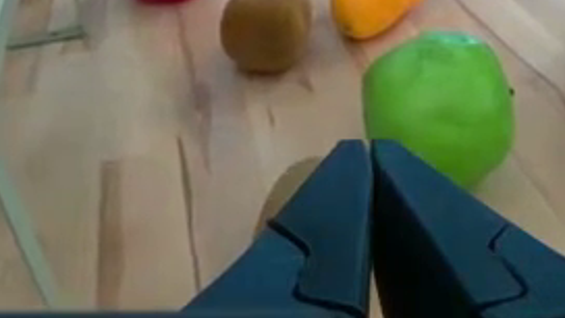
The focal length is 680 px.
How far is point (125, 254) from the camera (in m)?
0.32
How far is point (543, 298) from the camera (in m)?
0.06
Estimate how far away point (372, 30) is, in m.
0.47
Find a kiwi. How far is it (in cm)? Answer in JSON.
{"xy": [266, 13], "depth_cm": 42.2}
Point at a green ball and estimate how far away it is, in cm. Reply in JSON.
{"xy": [437, 96], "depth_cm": 31.0}
